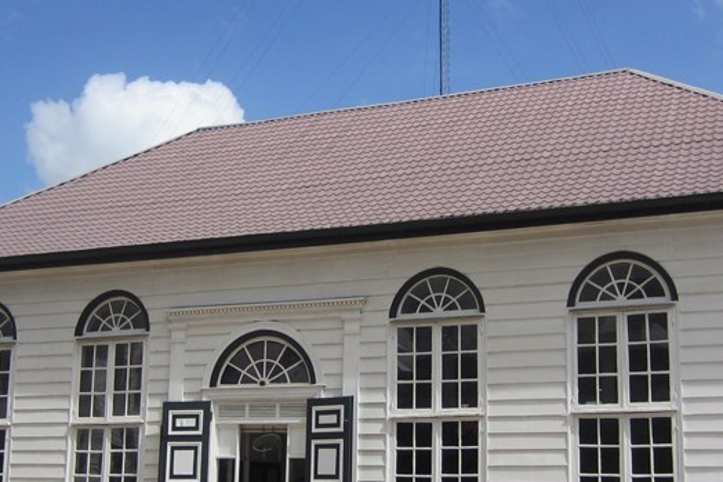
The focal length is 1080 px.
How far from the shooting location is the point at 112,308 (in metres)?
17.2

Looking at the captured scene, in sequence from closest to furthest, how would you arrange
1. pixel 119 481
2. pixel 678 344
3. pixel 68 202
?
pixel 678 344
pixel 119 481
pixel 68 202

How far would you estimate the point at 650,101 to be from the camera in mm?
17233

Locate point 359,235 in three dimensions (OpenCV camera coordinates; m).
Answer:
(-0.03, -0.07, 15.46)

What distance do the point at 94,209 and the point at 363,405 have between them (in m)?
6.86

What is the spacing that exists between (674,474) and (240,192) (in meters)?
8.58

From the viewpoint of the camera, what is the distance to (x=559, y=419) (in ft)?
45.9

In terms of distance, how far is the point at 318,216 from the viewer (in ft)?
53.5

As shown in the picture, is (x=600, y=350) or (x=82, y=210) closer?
(x=600, y=350)

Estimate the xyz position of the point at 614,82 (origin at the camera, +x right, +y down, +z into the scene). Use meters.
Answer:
(4.27, -2.66, 18.32)

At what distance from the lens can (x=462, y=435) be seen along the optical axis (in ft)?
47.7

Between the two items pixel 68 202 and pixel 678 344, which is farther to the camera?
pixel 68 202

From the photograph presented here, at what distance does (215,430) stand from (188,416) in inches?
18.4

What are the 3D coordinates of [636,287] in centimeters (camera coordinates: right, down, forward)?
(361, 62, 1409)

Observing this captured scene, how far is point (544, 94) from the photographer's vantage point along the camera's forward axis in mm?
18701

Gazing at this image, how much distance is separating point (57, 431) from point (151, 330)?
2.18 meters

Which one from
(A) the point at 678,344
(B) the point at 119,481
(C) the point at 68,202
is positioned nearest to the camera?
(A) the point at 678,344

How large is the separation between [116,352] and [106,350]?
193mm

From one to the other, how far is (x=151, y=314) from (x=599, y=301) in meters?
6.95

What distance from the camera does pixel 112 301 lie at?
56.5 feet

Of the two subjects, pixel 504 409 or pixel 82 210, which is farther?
pixel 82 210

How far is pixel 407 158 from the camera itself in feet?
58.3

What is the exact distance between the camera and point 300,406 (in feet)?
51.5
